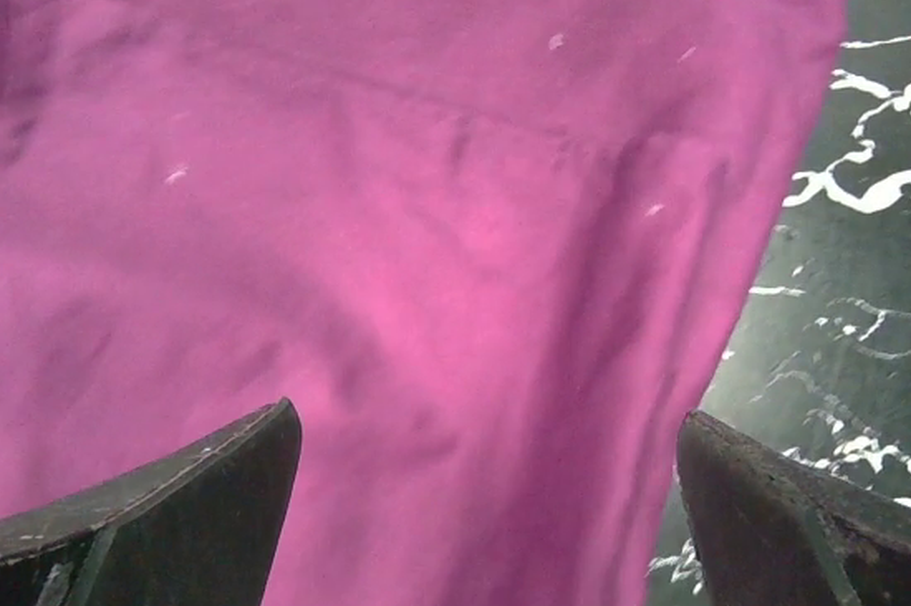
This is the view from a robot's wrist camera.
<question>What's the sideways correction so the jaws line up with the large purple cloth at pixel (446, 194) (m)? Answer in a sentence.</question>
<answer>With respect to the gripper tips, the lateral displacement of the large purple cloth at pixel (446, 194) is 0.016 m left.</answer>
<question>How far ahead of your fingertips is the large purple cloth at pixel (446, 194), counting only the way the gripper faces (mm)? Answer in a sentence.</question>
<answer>The approach-axis offset between the TCP and the large purple cloth at pixel (446, 194) is 114 mm.</answer>
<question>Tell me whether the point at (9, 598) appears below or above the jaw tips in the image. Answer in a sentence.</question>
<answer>The point at (9, 598) appears below the jaw tips in the image.</answer>
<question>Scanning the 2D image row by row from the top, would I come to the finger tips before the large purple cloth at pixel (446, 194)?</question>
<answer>No.</answer>
